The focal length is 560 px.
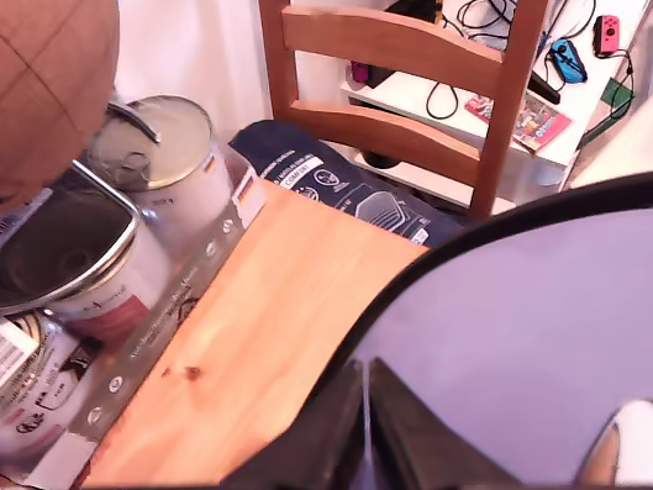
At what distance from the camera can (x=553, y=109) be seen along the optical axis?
1.125 m

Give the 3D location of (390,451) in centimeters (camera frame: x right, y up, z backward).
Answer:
(1.1, -3.5, -9.5)

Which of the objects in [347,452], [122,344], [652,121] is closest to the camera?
[347,452]

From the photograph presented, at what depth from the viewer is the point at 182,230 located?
467 millimetres

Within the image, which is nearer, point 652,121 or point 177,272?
point 177,272

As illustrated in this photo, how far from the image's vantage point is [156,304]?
17.78 inches

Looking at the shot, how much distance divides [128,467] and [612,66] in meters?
1.217

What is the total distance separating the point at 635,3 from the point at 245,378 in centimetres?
136.2

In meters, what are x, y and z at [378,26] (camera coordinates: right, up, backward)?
(0.061, 0.258, -0.660)

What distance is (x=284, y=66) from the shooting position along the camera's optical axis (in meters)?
0.739

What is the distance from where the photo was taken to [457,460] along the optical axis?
0.084 m

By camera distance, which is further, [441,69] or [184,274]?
[441,69]

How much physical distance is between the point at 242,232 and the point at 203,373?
0.459 ft

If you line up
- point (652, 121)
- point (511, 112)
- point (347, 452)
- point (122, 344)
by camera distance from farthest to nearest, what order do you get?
1. point (652, 121)
2. point (511, 112)
3. point (122, 344)
4. point (347, 452)

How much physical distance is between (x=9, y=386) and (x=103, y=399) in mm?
86

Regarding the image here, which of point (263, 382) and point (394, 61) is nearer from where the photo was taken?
point (263, 382)

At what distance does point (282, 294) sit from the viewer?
50.4cm

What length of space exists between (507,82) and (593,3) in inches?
35.35

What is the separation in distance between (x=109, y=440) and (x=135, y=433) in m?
0.020

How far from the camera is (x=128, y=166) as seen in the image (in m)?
0.439

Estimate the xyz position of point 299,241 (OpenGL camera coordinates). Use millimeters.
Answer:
(-26, 4, -535)

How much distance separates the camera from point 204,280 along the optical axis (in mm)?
505

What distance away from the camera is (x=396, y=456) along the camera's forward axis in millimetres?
89
